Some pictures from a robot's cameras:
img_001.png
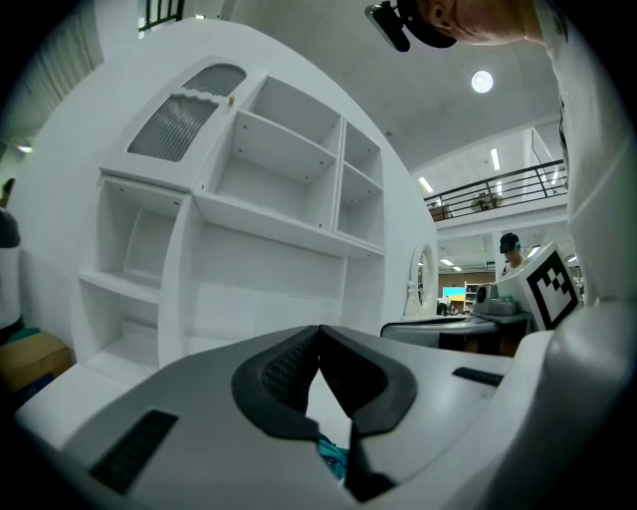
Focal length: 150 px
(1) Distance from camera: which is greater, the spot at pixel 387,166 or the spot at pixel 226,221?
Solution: The spot at pixel 387,166 is the more distant one.
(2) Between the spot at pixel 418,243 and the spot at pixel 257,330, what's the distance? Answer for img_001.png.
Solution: approx 167.5 centimeters
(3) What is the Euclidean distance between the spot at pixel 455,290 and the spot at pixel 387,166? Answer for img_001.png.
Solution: Roughly 768.3 centimeters in a straight line.
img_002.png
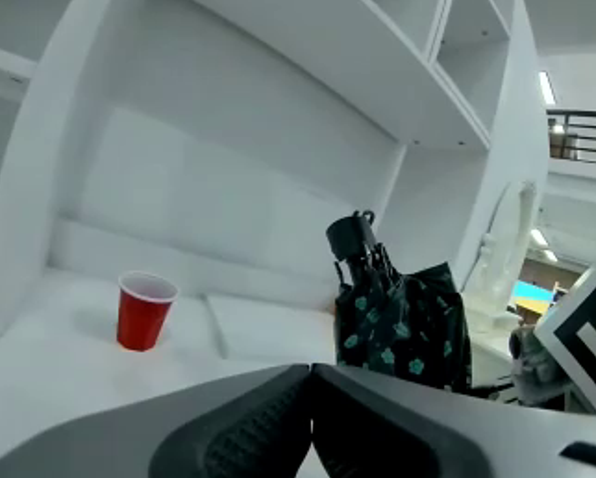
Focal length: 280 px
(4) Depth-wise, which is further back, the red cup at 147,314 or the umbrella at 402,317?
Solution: The red cup is the more distant one.
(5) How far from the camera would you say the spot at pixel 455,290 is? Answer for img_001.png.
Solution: The camera is 558.6 centimeters from the spot at pixel 455,290.
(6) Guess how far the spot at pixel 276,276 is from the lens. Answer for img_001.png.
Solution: Roughly 65.0 centimeters.
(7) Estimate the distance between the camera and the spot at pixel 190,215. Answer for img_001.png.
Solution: Depth: 32.7 centimeters.
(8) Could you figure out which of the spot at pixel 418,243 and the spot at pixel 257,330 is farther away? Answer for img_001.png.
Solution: The more distant is the spot at pixel 418,243.
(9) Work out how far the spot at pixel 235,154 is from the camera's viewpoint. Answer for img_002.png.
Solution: I'd say 53.7 centimeters.
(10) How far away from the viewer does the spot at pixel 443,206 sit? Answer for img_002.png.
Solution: The camera is 63.6 centimeters from the spot at pixel 443,206.
